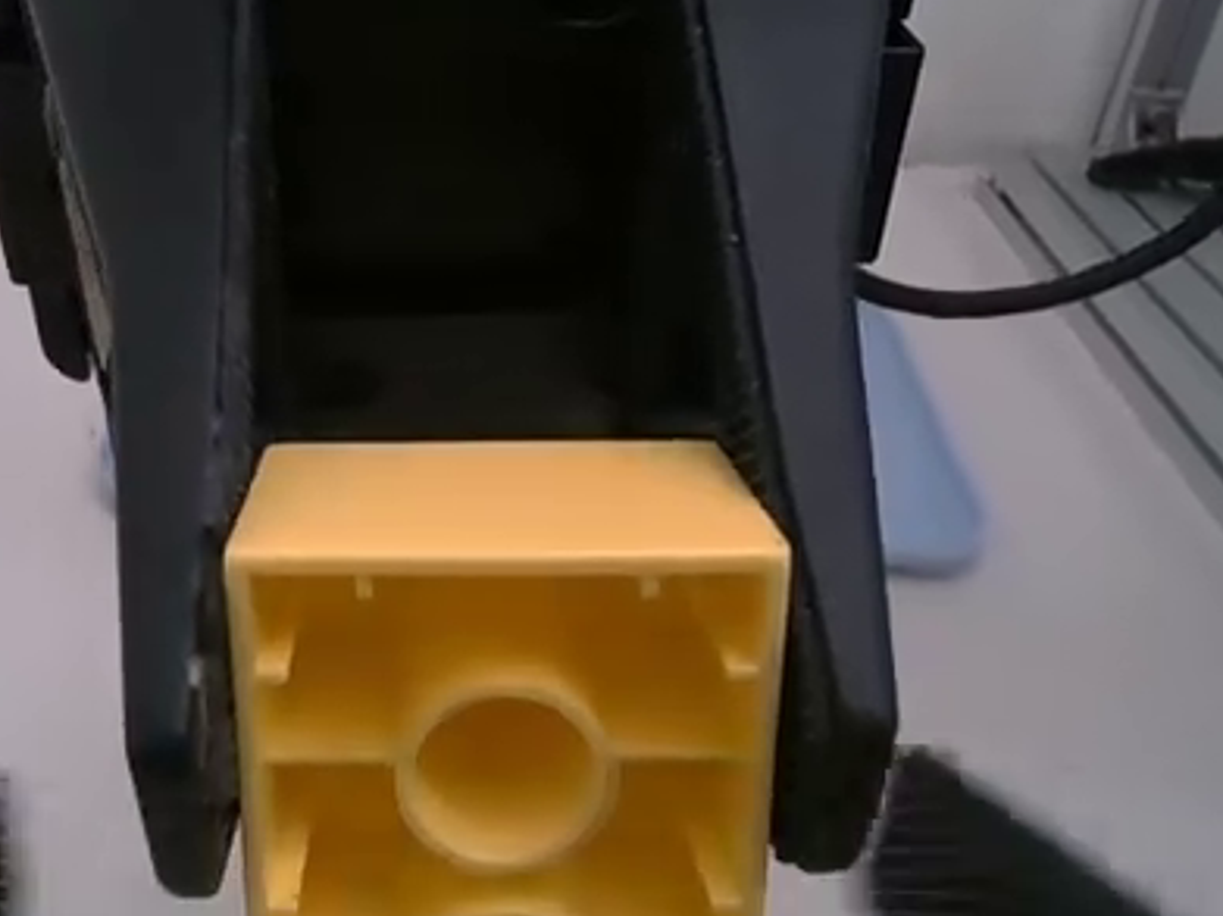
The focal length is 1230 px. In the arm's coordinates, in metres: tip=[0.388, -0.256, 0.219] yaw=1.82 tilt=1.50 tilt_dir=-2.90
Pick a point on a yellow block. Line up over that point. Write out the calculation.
Yellow block: pixel (511, 648)
Spot straight below the gripper: below the image
Offset right in the image ≈ 0.004 m
Offset up in the image ≈ -0.010 m (measured in the arm's xy plane; from this camera angle, the point appears above the landing spot)
Image right, in the arm's axes = (cos(yaw), sin(yaw)) = (cos(1.82), sin(1.82)) = (-0.247, 0.969)
Image up, in the arm's axes = (-sin(yaw), cos(yaw)) = (-0.969, -0.247)
Move = offset right × image right + offset up × image up = 0.004 × (-0.247, 0.969) + (-0.010) × (-0.969, -0.247) = (0.009, 0.006) m
Target = tip + move = (0.388, -0.256) + (0.009, 0.006) = (0.397, -0.250) m
Distance to move = √(0.009² + 0.006²) = 0.011 m
Lined up to begin with (within 0.02 m)? 0.011 < 0.02, so yes
